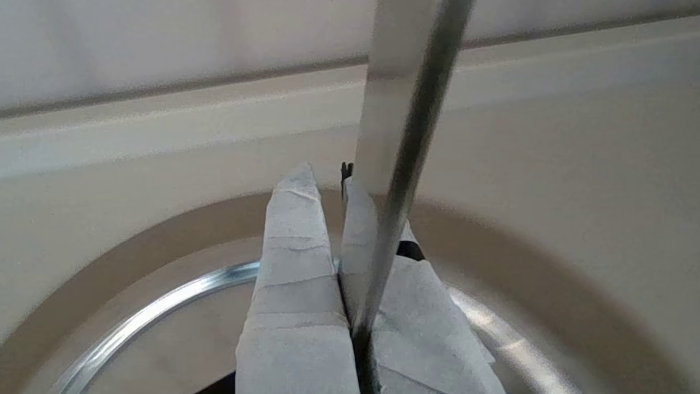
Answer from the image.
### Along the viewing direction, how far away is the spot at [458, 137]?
29.8 cm

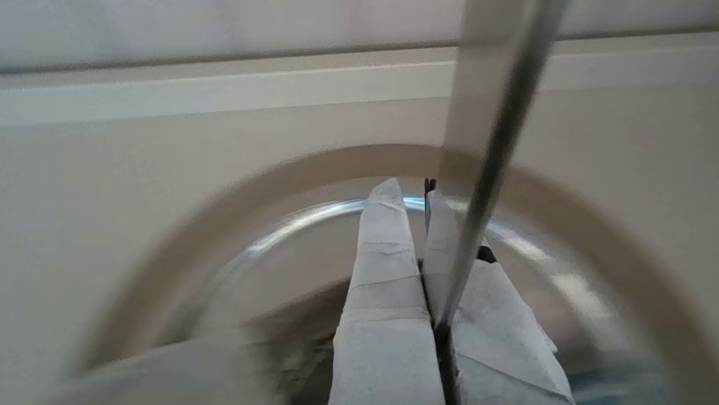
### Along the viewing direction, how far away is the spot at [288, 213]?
24.9 cm

